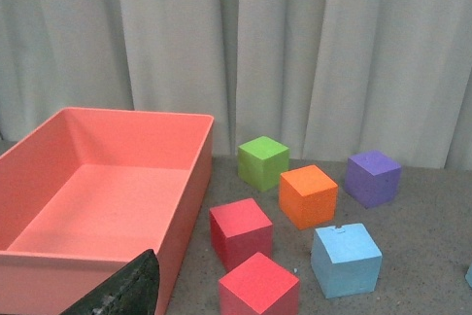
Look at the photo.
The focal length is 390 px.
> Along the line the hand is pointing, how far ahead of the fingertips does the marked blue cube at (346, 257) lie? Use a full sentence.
The remaining forward travel before the fingers are even with the marked blue cube at (346, 257) is 253 mm.
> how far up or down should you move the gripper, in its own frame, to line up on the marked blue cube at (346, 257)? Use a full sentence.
The up/down offset of the marked blue cube at (346, 257) from the tool axis, in the gripper's frame, is 203 mm down.
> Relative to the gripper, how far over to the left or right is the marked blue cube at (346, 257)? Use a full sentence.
The left-right offset of the marked blue cube at (346, 257) with respect to the end effector is 60 mm to the right.
